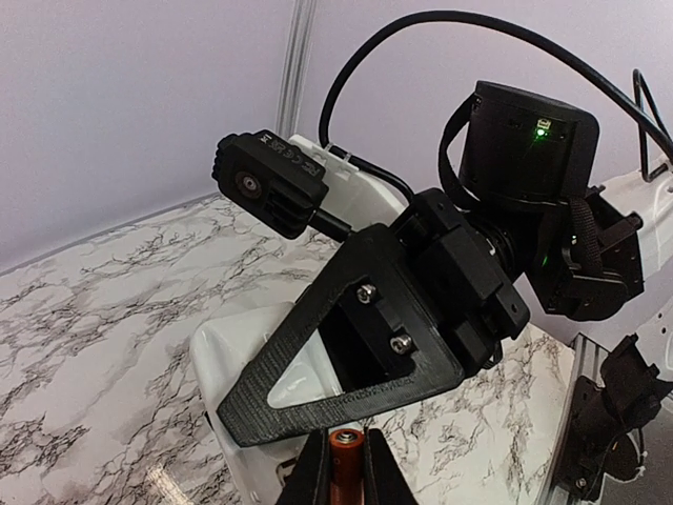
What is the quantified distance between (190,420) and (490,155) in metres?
0.34

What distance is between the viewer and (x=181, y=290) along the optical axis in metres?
0.44

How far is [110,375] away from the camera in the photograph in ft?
1.03

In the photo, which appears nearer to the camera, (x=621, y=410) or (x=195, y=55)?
(x=621, y=410)

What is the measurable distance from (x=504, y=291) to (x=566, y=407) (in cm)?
41.0

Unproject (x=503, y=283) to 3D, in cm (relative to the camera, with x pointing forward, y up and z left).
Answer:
(11.9, -0.8, -5.8)

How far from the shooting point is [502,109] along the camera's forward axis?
14.7 centimetres

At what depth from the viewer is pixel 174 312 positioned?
40.9cm

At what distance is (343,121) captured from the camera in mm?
686

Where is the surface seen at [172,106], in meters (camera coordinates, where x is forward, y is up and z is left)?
(0.535, 0.268, 0.298)

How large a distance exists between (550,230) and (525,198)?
3.5cm

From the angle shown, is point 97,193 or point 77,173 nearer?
point 77,173

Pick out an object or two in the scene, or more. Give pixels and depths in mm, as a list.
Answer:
- battery (346,456): 83 mm
- green light (542,130): 140 mm
- remote (237,352): 114 mm

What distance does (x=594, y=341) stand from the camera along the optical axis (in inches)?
20.12

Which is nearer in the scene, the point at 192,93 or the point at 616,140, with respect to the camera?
the point at 616,140

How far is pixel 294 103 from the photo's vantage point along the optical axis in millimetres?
738

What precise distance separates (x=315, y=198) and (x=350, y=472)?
10.7 centimetres

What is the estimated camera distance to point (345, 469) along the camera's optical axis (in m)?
0.08
